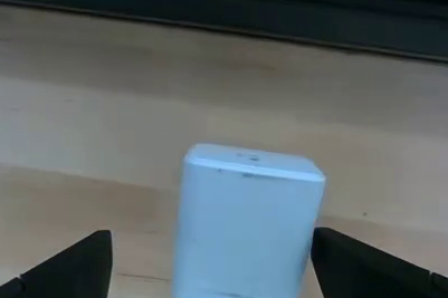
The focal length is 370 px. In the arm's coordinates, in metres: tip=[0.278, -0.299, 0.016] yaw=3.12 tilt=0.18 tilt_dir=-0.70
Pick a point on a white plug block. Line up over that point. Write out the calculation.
White plug block: pixel (247, 230)
Spot straight below the gripper: (222, 249)
Error right in the picture ≈ 0.007 m
Error up in the picture ≈ 0.008 m
Picture right, in the arm's axes = (cos(yaw), sin(yaw)) = (cos(3.12), sin(3.12)) = (-1.000, 0.022)
Picture up, in the arm's axes = (-sin(yaw), cos(yaw)) = (-0.022, -1.000)
Move = error right × picture right + error up × picture up = 0.007 × (-1.000, 0.022) + 0.008 × (-0.022, -1.000) = (-0.007, -0.008) m
Goal = tip + move = (0.278, -0.299) + (-0.007, -0.008) = (0.271, -0.307) m
Distance to move = √((-0.007)² + (-0.008)²) = 0.011 m
Lined up before moving (within 0.02 m)? 0.011 < 0.02, so yes
